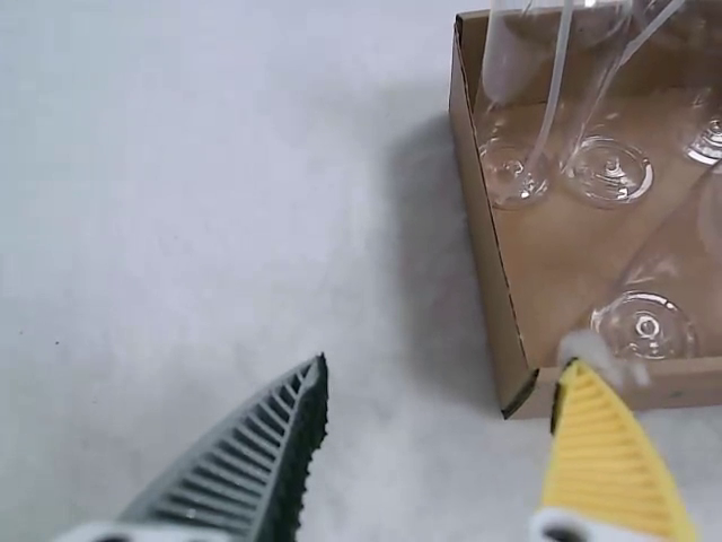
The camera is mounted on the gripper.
Relative to the camera, the spot at column 382, row 120 sits at a depth of 25 cm.
The spot at column 334, row 308 appears at a camera distance of 21 cm.
Looking at the spot at column 445, row 185 and the spot at column 397, row 422, what sits nearer the lens is the spot at column 397, row 422.
In the real scene, the spot at column 157, row 396 and the spot at column 397, row 422 are separated by 9 cm, point to point.
